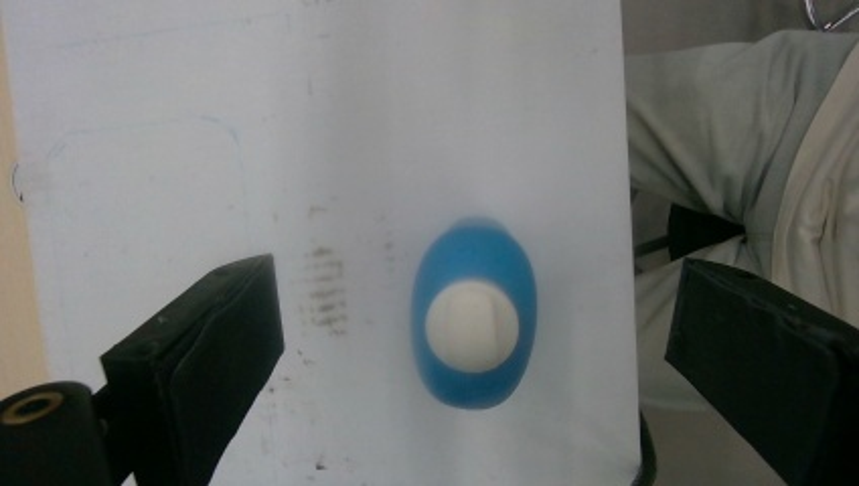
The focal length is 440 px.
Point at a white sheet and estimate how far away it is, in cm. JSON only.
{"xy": [335, 132], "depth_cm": 34.4}
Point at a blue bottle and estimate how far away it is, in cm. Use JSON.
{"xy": [473, 308], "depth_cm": 14.8}
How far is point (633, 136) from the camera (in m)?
0.45
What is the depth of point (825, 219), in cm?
38.7
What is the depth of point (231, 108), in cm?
35.1
